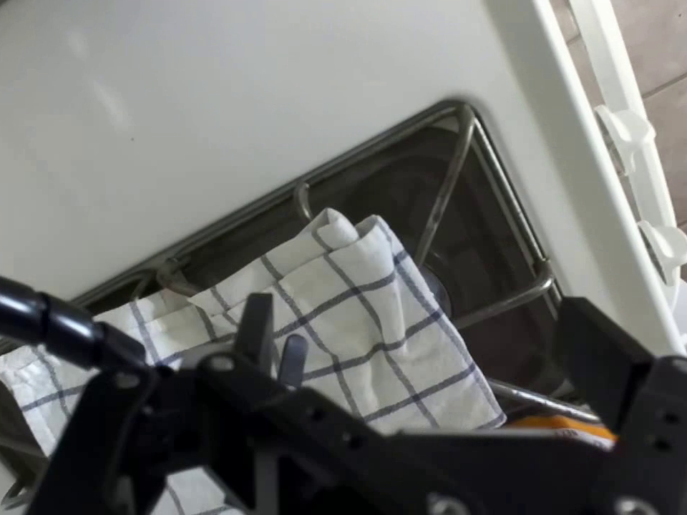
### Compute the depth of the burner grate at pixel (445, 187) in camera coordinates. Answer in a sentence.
The depth is 27.7 centimetres.

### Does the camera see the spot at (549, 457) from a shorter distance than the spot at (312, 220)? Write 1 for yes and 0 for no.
1

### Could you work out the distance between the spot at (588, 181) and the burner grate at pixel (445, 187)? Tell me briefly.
8.8 centimetres

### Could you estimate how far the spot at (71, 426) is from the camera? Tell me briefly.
About 9.1 centimetres from the camera.

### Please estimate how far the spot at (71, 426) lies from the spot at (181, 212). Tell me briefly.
Around 25.2 centimetres.

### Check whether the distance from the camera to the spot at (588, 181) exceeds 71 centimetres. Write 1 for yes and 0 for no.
0

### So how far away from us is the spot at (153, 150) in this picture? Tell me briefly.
Somewhere near 31.7 centimetres.

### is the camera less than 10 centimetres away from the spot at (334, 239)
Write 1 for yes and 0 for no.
0

